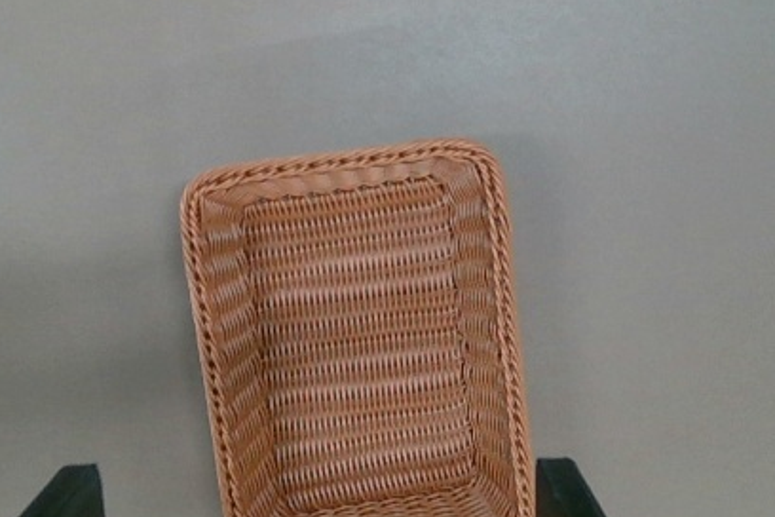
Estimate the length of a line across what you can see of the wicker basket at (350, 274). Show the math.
Physical span ≈ 23.9 cm
Opposite edges: (206, 382), (517, 345)
Apparent span = √((517 − 206)² + (382 − 345)²) = 313 px
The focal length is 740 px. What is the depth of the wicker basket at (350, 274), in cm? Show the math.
Depth = focal length × physical span / apparent span = 740 × 23.9 / 313 = 56.5 cm
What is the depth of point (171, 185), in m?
0.602
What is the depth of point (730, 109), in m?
0.591
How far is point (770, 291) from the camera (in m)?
0.609
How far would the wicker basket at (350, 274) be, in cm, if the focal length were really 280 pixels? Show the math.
Depth = focal length × physical span / apparent span = 280 × 23.9 / 313 = 21.4 cm
